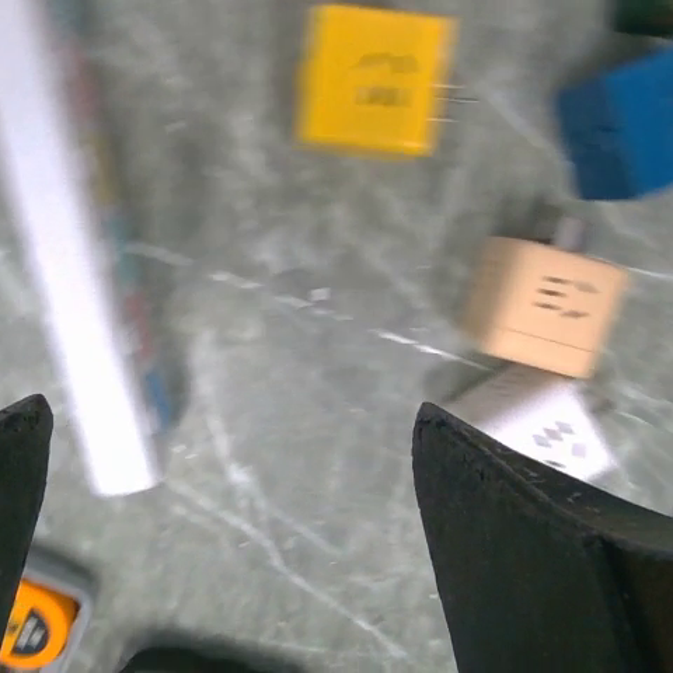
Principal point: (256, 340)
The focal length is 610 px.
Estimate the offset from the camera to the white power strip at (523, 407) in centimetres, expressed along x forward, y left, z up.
(30.0, -13.3, -3.3)
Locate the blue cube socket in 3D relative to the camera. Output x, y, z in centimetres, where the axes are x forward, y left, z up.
(26.5, -17.9, 9.7)
